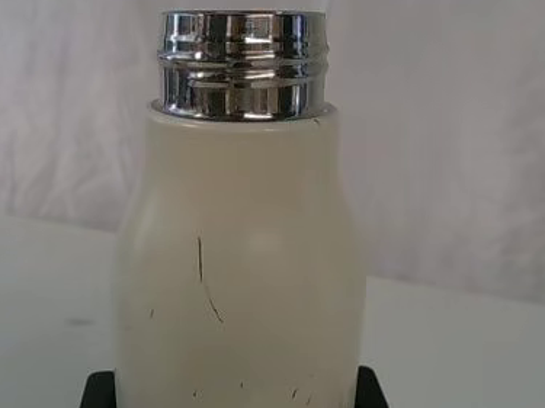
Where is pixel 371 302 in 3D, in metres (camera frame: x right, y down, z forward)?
(0.081, 0.082, 0.489)

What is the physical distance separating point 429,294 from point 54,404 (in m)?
0.325

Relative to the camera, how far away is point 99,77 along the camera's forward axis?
0.592m

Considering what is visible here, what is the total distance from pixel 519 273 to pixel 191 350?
1.645ft

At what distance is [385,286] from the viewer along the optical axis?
52.0cm

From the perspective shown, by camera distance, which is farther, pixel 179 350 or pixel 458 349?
pixel 458 349

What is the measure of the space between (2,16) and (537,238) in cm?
58.8

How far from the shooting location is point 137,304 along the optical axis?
135 mm

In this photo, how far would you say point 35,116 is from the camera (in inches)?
24.50

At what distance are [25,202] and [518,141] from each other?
1.742 ft

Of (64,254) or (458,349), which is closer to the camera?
(458,349)

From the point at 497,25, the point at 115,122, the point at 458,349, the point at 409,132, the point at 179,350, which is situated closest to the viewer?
the point at 179,350

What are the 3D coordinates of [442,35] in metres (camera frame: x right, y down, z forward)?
(0.147, -0.147, 0.517)

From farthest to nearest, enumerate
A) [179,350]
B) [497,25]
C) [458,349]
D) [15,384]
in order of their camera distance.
[497,25] > [458,349] > [15,384] > [179,350]

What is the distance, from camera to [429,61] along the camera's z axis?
524 mm

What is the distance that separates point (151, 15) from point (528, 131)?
36.7 cm

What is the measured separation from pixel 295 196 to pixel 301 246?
0.036ft

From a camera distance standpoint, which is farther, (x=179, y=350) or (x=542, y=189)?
(x=542, y=189)

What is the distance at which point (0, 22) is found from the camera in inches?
23.52

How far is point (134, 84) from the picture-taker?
0.586 m

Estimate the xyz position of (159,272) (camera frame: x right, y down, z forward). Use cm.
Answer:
(-2.6, 1.6, 13.0)

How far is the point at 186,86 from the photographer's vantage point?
12.2 centimetres

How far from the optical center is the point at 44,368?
358 mm
